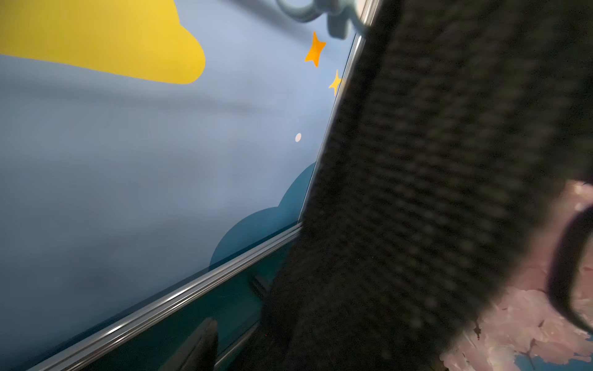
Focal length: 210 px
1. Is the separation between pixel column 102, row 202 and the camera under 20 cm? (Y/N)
N.
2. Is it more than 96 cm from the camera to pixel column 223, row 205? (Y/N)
N.
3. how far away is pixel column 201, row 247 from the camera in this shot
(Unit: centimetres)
50.6 cm.
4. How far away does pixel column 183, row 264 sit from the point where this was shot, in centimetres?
48.9 cm.
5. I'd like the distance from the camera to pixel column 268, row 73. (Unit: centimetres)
41.5 cm.
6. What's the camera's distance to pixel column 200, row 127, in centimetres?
36.3 cm.
